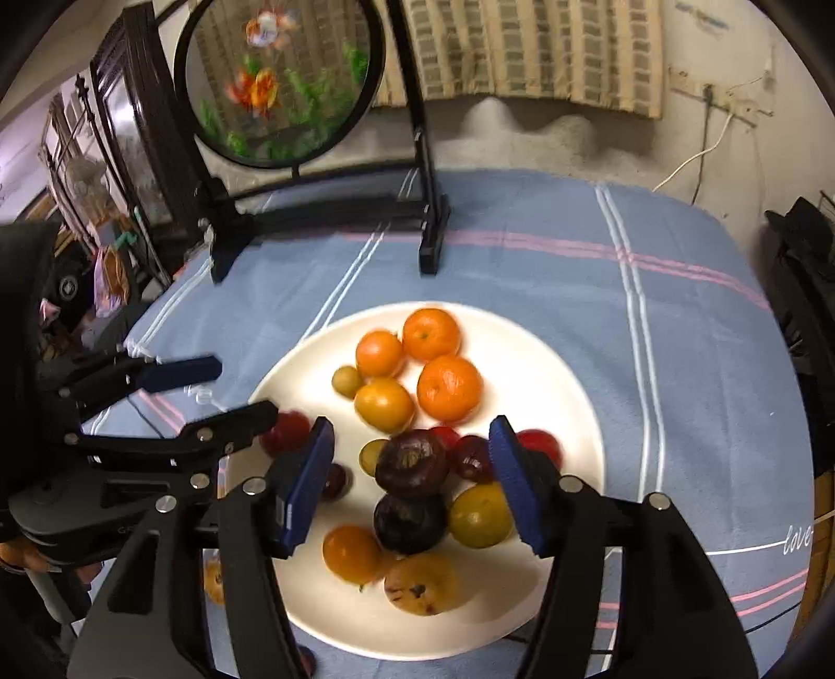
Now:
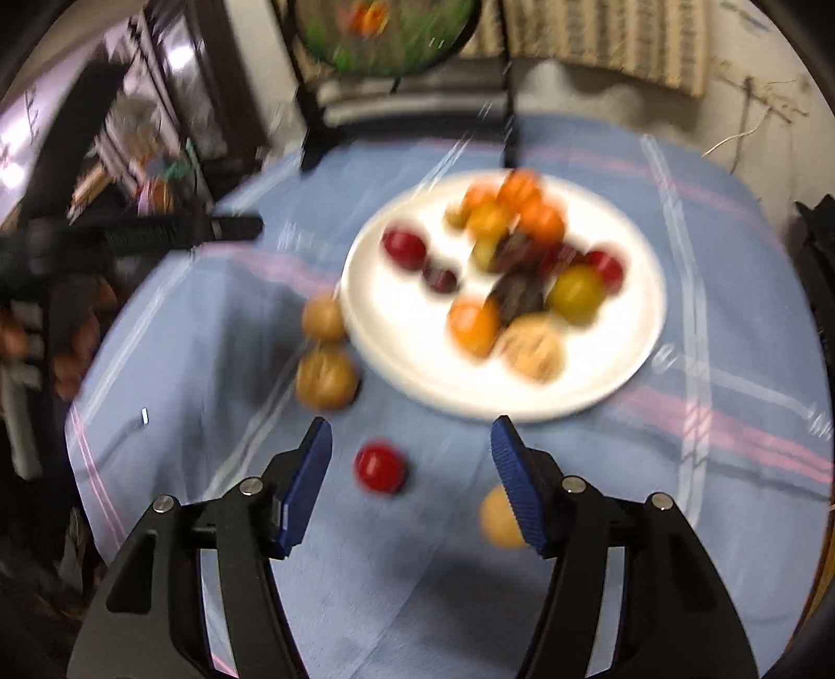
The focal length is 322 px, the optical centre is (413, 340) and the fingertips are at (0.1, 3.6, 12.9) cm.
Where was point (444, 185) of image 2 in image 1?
[338, 330]
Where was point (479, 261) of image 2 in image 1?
[365, 466]
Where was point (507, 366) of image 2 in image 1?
[394, 603]
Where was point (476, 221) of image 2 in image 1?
[365, 400]
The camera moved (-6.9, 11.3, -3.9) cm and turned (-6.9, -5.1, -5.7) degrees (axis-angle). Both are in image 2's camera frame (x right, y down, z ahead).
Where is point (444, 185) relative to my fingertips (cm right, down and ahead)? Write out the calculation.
Same point in image 1: (338, 330)
Lens distortion: too large to triangulate
Depth: about 30.1 cm
Right of the camera: about 3.2 cm
Down from the camera: about -15.9 cm
From the fingertips = (right, down, depth) - fingertips = (3.2, -15.9, 30.1) - (0.1, 3.6, 12.9) = (3.1, -19.5, 17.2) cm
Between the fingers? no
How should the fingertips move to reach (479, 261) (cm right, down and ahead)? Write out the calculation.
Same point in image 1: (365, 466)
Lens distortion: small
Without the rotation = (365, 466) rotated by (6.9, 5.1, 5.7) degrees = (385, 418)
Shift in y = 418 - 261 = 157 px
Pixels from centre = 418 - 340 = 78 px
Depth = (focal length * move down - pixels from centre * move ahead) / shift = (322 * 11.3 - 78 * (-3.9)) / 157 = (3638.6 - (-304.2)) / 157 = 3942.8 / 157 = 25.1 cm
Right of the camera: about 5.3 cm
Down from the camera: about -6.4 cm
From the fingertips = (right, down, depth) - fingertips = (5.3, -6.4, 25.1) - (0.1, 3.6, 12.9) = (5.2, -10.0, 12.2) cm
Between the fingers? no
